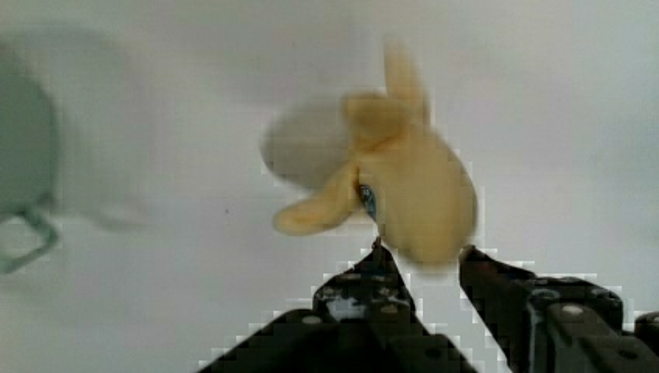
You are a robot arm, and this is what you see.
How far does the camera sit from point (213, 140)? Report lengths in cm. about 31.4 centimetres
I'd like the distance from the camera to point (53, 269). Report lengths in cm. about 30.7 centimetres
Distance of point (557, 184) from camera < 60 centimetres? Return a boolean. true
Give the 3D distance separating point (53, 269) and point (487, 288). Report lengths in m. about 0.278 metres
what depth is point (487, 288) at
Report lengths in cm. about 15.1 centimetres
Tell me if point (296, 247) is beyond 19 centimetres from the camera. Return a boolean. true
